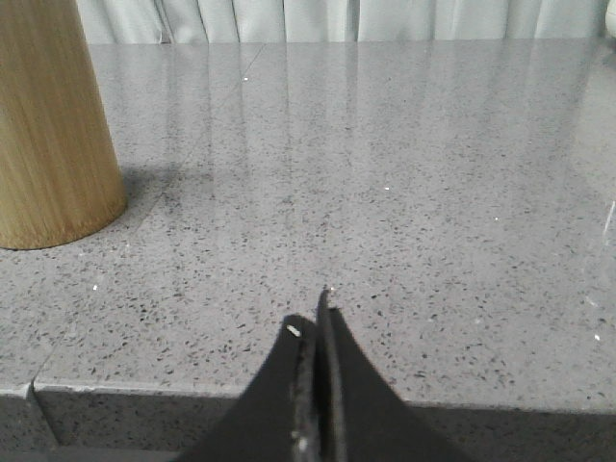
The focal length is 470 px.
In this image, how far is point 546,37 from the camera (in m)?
0.696

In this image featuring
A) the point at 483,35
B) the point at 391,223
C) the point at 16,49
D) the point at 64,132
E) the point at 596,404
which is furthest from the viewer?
the point at 483,35

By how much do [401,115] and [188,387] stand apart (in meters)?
0.330

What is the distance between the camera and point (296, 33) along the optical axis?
71.6 centimetres

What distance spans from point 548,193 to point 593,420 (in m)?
0.167

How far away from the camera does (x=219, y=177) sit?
1.099 feet

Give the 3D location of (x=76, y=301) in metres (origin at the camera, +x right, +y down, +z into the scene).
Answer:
(-0.107, 0.038, 0.225)

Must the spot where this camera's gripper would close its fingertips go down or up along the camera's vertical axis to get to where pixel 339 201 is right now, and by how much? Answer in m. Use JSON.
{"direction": "up", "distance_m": 0.044}

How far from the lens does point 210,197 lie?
1.017 feet

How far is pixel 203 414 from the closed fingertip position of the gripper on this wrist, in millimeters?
88

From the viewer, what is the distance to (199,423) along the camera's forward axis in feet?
0.602

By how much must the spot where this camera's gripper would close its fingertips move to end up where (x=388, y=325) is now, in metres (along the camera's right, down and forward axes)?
(0.033, 0.014, 0.089)

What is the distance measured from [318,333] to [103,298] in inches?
6.28

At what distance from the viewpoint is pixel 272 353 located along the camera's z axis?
9.3 centimetres

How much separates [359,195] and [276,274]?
9.4 cm

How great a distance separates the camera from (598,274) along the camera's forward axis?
23.1 centimetres

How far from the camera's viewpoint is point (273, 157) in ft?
1.187

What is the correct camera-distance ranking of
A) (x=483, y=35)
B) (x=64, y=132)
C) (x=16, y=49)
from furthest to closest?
1. (x=483, y=35)
2. (x=64, y=132)
3. (x=16, y=49)

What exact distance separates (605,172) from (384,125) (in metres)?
0.169

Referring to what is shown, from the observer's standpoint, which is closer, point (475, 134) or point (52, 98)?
point (52, 98)

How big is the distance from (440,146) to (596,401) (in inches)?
9.26

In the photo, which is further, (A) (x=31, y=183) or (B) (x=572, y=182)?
(B) (x=572, y=182)

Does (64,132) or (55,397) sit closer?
(55,397)

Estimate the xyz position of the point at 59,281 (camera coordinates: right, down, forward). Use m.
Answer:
(-0.122, 0.031, 0.238)

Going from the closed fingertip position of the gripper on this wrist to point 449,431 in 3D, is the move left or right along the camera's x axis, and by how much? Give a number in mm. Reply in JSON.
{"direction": "right", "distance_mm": 50}

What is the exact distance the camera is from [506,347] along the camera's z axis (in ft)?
0.633

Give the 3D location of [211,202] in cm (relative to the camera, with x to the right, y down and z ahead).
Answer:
(-6.0, -1.1, 30.4)
